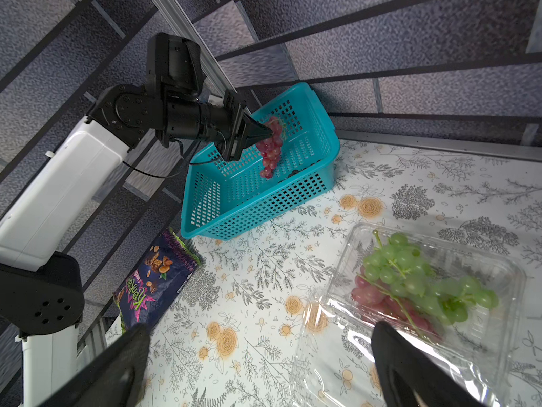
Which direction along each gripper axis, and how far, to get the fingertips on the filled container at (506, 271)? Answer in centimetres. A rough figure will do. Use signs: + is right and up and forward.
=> (29, -10, 15)
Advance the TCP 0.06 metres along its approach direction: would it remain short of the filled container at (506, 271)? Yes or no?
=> Yes.
